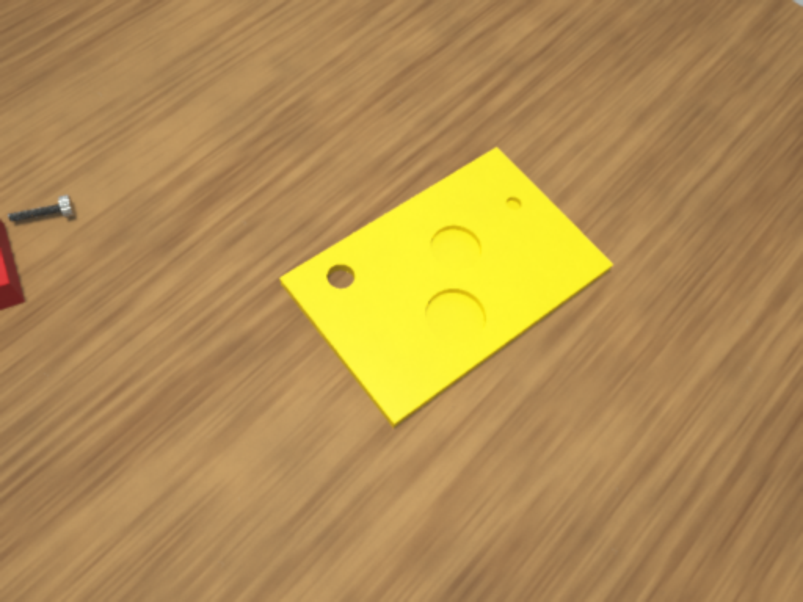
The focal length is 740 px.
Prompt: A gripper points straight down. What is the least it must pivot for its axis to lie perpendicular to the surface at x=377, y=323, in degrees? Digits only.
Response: 0

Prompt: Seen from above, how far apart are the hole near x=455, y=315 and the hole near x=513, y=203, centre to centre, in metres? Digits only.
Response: 0.099

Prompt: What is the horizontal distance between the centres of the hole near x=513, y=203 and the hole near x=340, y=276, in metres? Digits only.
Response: 0.134

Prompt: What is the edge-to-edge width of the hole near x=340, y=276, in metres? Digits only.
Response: 0.019

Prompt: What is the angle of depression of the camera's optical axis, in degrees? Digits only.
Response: 63

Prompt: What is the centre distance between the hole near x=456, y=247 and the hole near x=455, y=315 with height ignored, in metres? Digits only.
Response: 0.051

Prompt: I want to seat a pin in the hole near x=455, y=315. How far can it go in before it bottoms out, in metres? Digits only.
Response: 0.007

